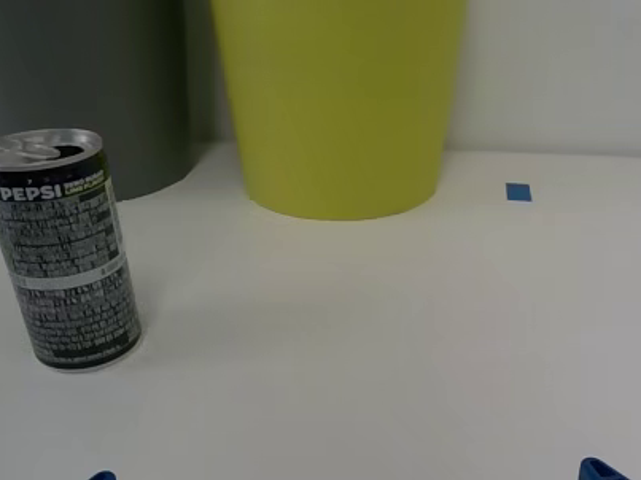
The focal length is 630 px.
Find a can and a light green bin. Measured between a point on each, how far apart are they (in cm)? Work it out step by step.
Can: at (62, 250), depth ≈ 26.6 cm
Light green bin: at (337, 16), depth ≈ 37.1 cm
Difference across the image ≈ 18.9 cm
Depth difference = 37.1 - 26.6 = 10.5 cm
Total distance = √(difference across the image² + depth difference²) = √(18.9² + 10.5²) = 21.6 cm
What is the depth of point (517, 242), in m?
0.421
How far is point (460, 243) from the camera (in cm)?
41.9
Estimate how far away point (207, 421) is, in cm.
27.0
